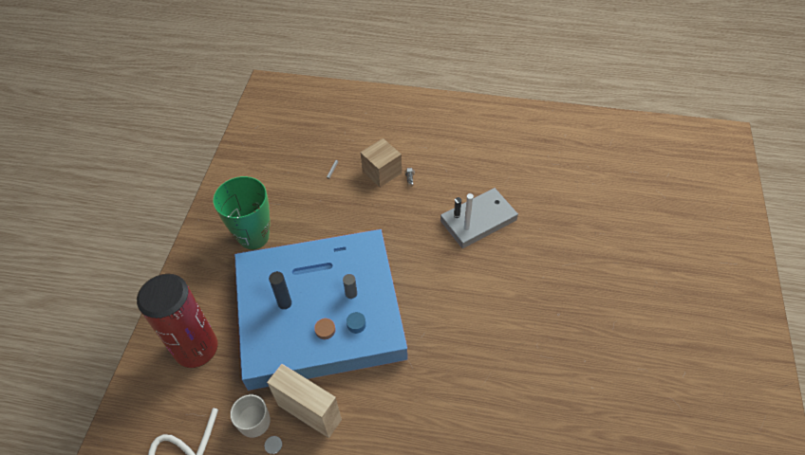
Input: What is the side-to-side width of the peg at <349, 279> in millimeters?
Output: ~15 millimeters
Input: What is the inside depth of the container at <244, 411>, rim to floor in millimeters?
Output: ~27 millimeters
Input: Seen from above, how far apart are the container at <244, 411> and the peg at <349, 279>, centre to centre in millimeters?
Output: ~180 millimeters
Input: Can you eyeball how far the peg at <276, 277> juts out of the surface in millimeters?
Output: ~60 millimeters
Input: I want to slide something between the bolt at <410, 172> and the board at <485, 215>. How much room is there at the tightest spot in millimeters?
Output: ~68 millimeters
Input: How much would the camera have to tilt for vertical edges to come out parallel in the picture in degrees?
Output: ~54 degrees
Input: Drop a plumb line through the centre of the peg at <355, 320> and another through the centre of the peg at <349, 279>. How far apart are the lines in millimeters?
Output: ~43 millimeters
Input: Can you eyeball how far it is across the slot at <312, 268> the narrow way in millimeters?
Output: ~10 millimeters
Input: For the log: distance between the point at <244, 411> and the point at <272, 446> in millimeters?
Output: ~53 millimeters
